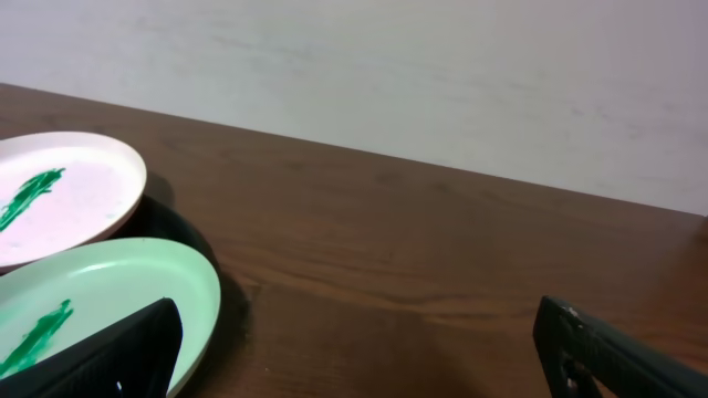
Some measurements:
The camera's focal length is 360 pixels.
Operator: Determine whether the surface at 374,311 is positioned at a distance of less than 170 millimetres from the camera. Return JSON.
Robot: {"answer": false}
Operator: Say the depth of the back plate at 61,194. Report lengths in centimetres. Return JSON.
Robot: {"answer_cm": 35.0}
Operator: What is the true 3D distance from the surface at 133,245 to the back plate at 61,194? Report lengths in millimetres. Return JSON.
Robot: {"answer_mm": 122}
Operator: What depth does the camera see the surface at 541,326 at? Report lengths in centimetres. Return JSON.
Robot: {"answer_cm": 9.3}
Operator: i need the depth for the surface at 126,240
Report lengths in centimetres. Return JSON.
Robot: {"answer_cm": 30.1}
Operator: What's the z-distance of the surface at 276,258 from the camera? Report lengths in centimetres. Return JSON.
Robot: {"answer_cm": 35.8}
